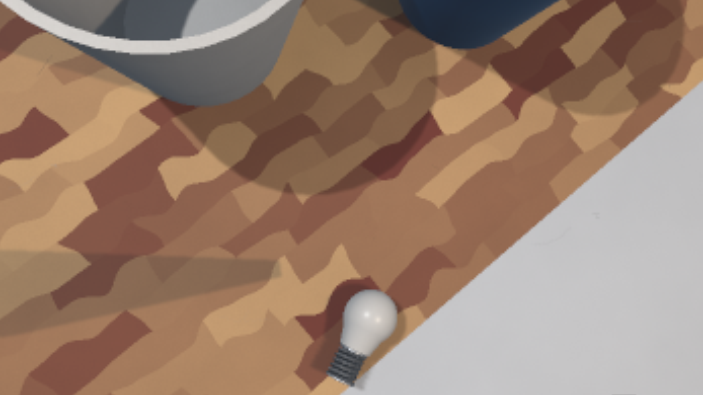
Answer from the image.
the point at (663, 199) depth: 27.6cm
depth reading for the bulb @ (361, 333): 24.1cm
the point at (485, 21)–the bulb @ (361, 333) distance: 12.0cm
measured depth of the point at (377, 357): 25.9cm
camera-to-point at (412, 207) distance: 26.5cm
